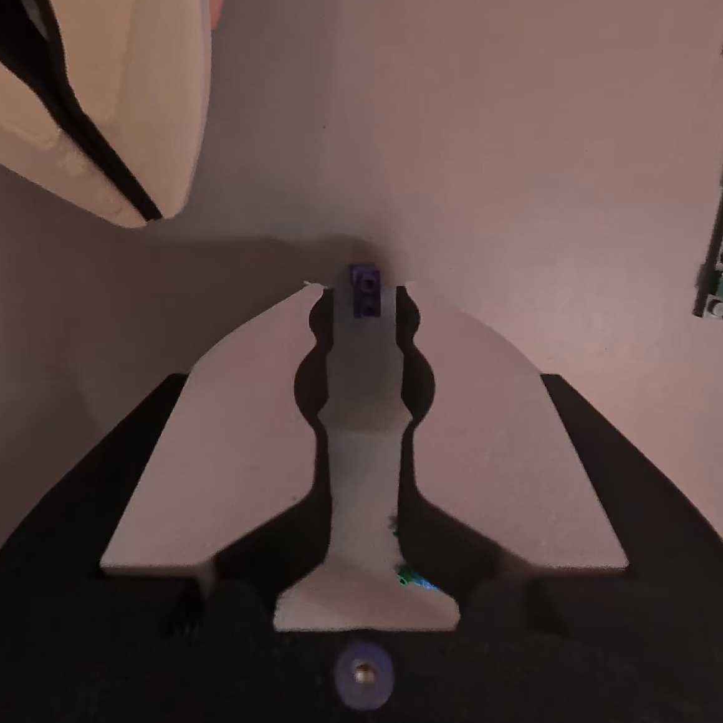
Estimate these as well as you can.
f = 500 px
The picture puts the surface at [618, 232] at a depth of 6.2 inches.
From the lens, the surface at [480, 103] is about 5.7 inches away.
As for the surface at [651, 88] and the surface at [416, 300], the farther away is the surface at [651, 88].
The surface at [684, 182] has a depth from the camera of 6.0 inches.
Along the camera's viewing axis, the surface at [469, 589] is 2.9 inches out.
